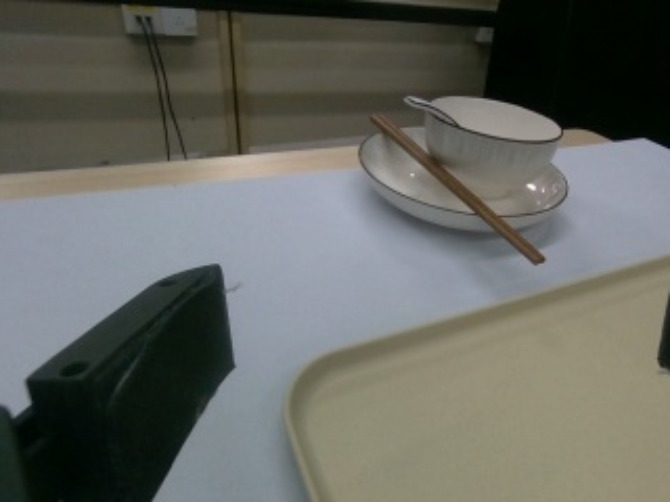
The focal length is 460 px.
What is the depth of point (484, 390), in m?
0.225
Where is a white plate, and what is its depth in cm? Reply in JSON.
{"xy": [380, 160], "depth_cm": 41.3}
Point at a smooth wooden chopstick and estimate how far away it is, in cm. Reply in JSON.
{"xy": [459, 193], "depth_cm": 33.3}
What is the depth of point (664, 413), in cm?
22.8
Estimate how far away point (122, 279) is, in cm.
26.3
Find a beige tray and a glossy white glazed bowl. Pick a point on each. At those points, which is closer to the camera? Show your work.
Beige tray: at (511, 402), depth ≈ 22.1 cm
Glossy white glazed bowl: at (497, 149), depth ≈ 33.5 cm
Comparison: 22.1 < 33.5
Closer to the camera: beige tray
